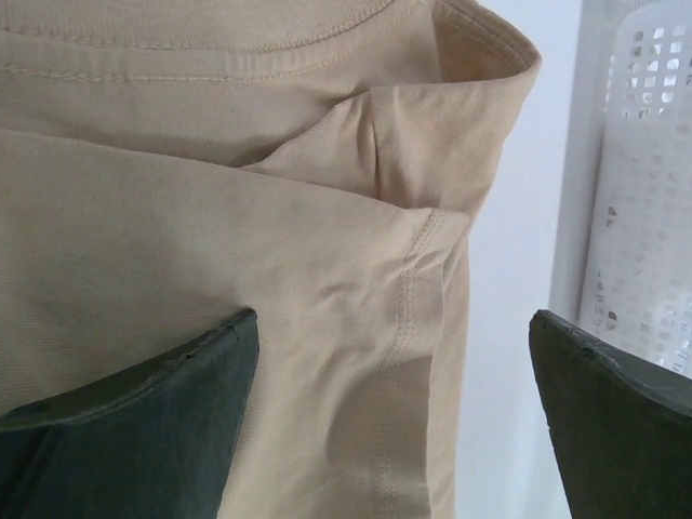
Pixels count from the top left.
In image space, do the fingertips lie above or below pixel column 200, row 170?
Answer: Below.
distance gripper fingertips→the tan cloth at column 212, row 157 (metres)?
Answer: 0.071 metres.
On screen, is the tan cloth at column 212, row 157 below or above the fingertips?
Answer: Above.
